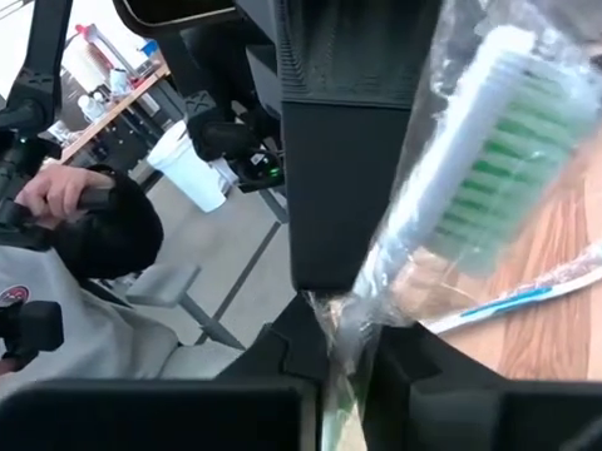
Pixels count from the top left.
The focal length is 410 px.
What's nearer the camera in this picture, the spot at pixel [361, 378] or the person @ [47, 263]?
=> The spot at pixel [361, 378] is closest.
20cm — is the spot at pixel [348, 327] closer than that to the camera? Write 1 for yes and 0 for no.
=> 1
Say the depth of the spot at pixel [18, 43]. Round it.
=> Depth: 331cm.
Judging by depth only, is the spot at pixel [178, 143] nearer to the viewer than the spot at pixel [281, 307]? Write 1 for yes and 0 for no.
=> 0
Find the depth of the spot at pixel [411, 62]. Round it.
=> Approximately 8cm.
